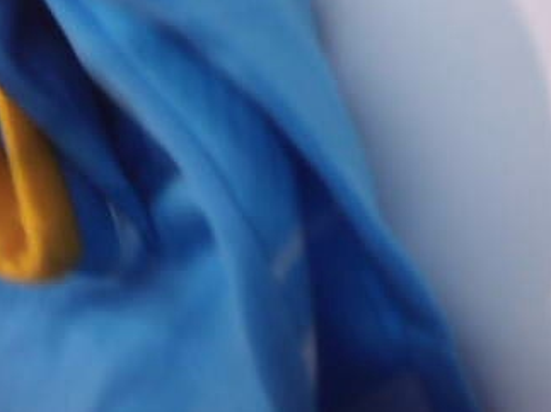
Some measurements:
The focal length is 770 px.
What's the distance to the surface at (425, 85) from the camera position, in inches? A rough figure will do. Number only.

5

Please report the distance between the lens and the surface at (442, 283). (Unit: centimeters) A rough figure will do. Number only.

13

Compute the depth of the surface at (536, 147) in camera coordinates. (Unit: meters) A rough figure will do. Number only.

0.12

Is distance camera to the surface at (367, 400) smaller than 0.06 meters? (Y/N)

N.

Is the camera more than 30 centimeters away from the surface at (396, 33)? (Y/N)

N.

